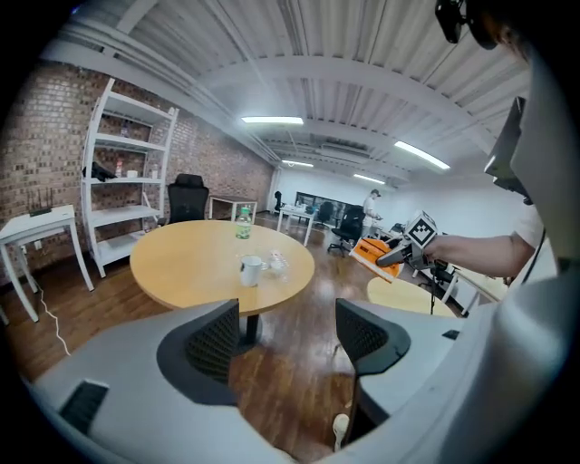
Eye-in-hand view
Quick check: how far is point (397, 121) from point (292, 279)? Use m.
3.26 metres
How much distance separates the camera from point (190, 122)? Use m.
1.88 metres
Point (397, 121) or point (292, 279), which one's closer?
Point (292, 279)
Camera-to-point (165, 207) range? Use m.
1.99 metres
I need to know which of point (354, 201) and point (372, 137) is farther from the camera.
Point (354, 201)
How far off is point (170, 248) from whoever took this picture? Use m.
0.54 metres
